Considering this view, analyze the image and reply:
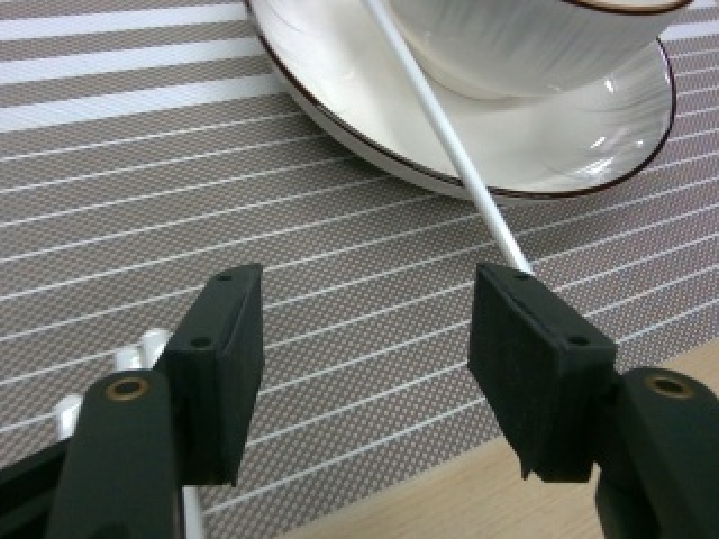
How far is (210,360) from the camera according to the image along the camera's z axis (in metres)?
0.068

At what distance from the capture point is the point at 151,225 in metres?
0.160

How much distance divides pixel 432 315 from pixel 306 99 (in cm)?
8.5

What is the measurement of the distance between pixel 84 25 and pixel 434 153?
0.500 ft

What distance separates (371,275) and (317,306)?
0.023 meters

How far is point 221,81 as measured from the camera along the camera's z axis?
0.196m

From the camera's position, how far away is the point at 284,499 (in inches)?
5.26

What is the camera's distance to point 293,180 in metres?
0.183

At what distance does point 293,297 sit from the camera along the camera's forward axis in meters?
0.161

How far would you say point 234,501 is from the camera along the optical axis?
0.427ft

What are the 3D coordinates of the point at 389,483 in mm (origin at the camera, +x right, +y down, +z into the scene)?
(9, 63, 143)

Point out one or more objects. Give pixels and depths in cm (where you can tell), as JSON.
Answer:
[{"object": "stick", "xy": [448, 135]}, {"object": "saucer", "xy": [551, 144], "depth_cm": 20.9}]

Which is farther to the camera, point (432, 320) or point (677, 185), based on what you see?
point (677, 185)

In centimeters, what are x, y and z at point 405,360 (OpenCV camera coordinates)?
(1.5, 3.0, 16.1)

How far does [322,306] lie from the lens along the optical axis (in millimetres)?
162

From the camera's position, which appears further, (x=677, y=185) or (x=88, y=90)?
(x=677, y=185)

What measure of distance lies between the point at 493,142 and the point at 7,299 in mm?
183
